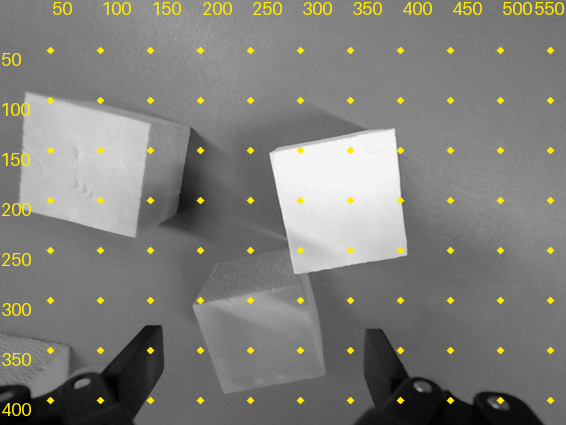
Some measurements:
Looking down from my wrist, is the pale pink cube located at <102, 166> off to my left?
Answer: yes
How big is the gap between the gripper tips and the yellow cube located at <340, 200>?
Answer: 7.9 centimetres
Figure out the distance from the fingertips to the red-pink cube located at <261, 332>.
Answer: 2.4 centimetres
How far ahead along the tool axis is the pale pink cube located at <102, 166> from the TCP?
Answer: 1.3 centimetres
